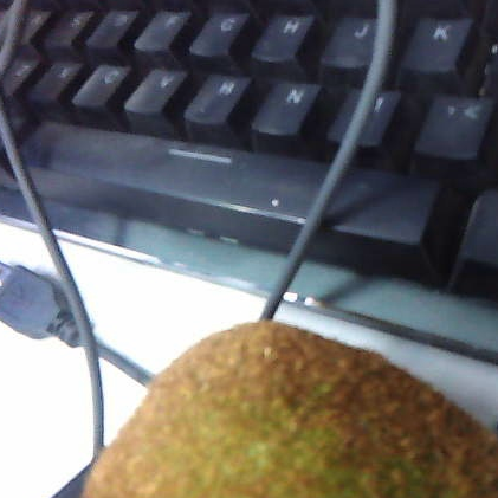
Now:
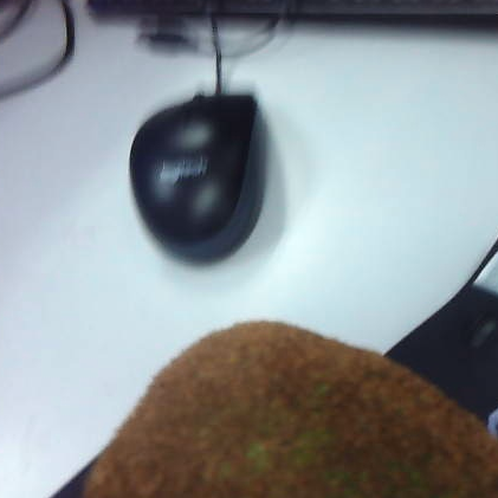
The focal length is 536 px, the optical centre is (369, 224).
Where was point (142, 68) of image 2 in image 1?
out of view
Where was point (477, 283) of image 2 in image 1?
out of view
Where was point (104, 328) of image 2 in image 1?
out of view
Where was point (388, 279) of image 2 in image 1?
out of view
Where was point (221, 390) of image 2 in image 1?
on the gripper
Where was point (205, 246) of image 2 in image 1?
out of view
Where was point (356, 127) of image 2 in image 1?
out of view
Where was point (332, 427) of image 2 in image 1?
on the gripper
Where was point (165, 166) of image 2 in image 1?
out of view
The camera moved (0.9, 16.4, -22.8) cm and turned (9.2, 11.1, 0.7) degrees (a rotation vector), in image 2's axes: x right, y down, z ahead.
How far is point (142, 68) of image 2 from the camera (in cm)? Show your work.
In image 1: out of view, so can't triangulate
Estimated depth ≈ 34.9 cm
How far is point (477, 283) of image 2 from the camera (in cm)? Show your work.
In image 1: out of view, so can't triangulate
Estimated depth ≈ 18.9 cm
